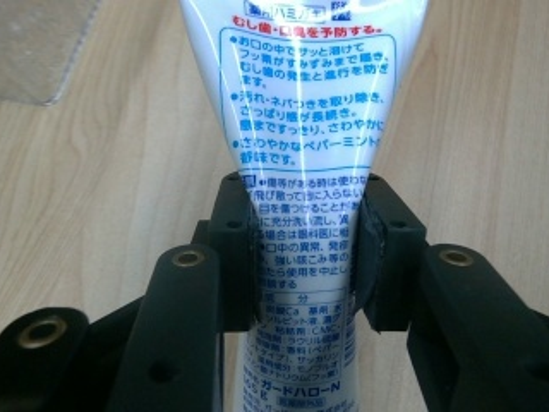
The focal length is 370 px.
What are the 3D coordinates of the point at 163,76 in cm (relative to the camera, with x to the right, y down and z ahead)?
(-5.7, -6.7, 19.1)

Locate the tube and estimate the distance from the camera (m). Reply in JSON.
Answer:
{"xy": [304, 129], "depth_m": 0.087}

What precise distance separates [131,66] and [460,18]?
173mm

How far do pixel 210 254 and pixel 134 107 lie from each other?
0.139 m

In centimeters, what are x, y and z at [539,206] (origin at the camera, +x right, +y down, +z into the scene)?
(11.4, 0.0, 15.9)

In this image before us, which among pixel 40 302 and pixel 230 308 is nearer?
pixel 230 308

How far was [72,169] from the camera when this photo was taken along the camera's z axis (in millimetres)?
179

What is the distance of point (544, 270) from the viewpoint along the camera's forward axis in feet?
0.498

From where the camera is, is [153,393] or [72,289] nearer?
[153,393]

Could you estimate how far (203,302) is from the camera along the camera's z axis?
0.063 metres

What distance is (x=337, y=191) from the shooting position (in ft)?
0.294

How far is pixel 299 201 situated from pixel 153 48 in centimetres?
15.2

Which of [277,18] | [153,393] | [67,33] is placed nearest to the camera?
[153,393]

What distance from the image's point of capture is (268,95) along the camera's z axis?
0.283 feet

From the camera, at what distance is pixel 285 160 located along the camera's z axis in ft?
0.290

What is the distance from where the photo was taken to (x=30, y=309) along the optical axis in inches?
6.29

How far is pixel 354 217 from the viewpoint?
92 millimetres

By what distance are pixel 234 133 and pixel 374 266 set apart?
0.045 meters
